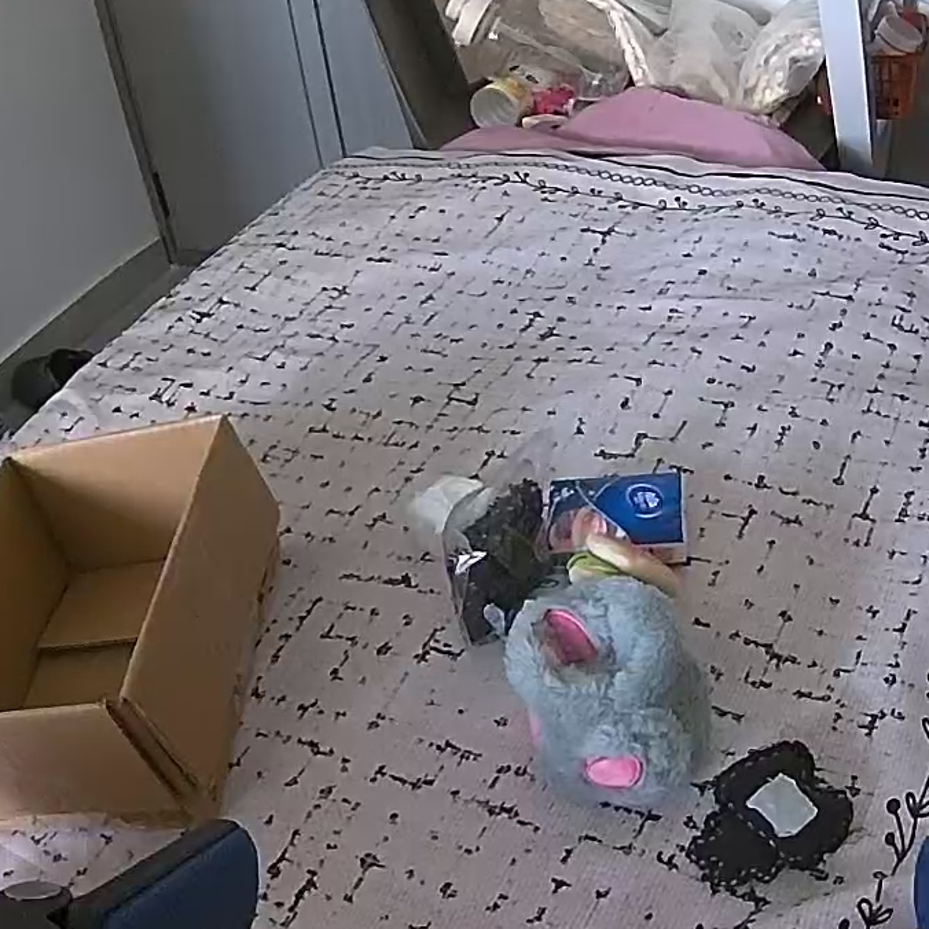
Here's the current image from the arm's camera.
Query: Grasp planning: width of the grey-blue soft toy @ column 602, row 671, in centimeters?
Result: Somewhere near 7.3 centimeters.
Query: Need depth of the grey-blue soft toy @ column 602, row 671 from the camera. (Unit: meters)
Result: 0.414 meters from the camera.
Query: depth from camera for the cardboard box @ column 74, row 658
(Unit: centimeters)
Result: About 53.6 centimeters.
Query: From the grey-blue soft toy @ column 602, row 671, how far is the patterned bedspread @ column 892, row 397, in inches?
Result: ~12.1 inches
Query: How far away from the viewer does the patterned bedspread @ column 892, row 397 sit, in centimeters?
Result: Roughly 61.0 centimeters from the viewpoint.
